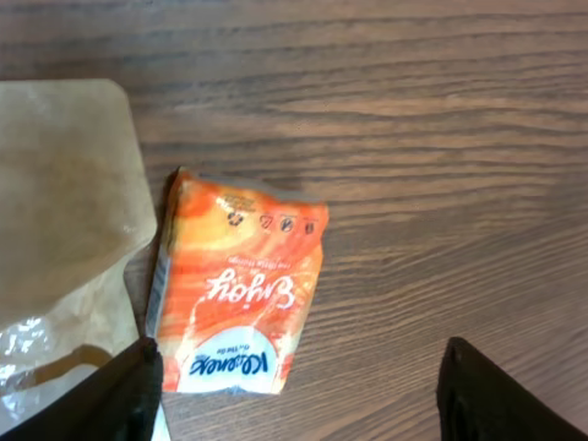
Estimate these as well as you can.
lens-to-point at (396, 306) distance = 20.6 centimeters.
the point at (573, 418) depth from viewpoint = 33.0 centimeters.
the point at (412, 43) depth estimate = 16.5 centimeters.
the point at (310, 147) vs the point at (201, 56) closest = The point at (201, 56).
dist the point at (201, 56) to the point at (573, 418) = 39.3 centimeters.
the point at (544, 147) camera range = 21.9 centimeters.
the point at (295, 224) to the point at (396, 306) dist = 9.5 centimeters.
true distance the point at (412, 43) to the point at (544, 147) = 10.8 centimeters.
